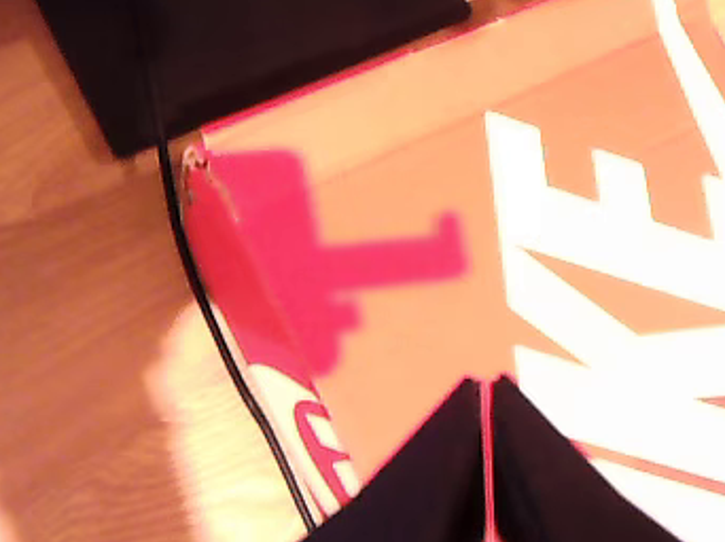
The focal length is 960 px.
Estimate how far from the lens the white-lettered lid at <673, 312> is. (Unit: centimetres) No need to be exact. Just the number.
34

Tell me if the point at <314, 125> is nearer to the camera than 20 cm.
no

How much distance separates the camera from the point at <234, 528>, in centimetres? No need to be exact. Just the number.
41

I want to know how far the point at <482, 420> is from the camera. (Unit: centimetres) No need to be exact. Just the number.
12

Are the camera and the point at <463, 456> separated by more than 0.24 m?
no

